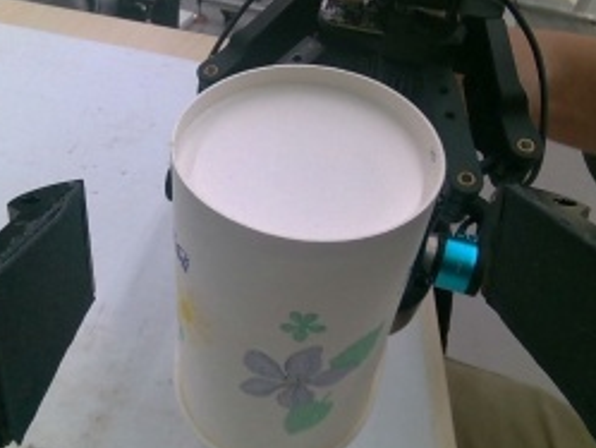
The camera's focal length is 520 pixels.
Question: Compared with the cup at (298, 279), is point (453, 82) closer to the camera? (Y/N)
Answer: N

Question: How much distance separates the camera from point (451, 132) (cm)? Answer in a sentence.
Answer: In camera coordinates, point (451, 132) has a depth of 17.0 cm.

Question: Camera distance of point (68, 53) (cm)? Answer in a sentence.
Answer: In camera coordinates, point (68, 53) has a depth of 45.5 cm.

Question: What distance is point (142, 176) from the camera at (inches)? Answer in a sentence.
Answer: Along the camera's viewing axis, point (142, 176) is 13.5 in out.

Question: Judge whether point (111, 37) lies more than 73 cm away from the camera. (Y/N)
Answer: N

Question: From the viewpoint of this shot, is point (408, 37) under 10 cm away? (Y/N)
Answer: N

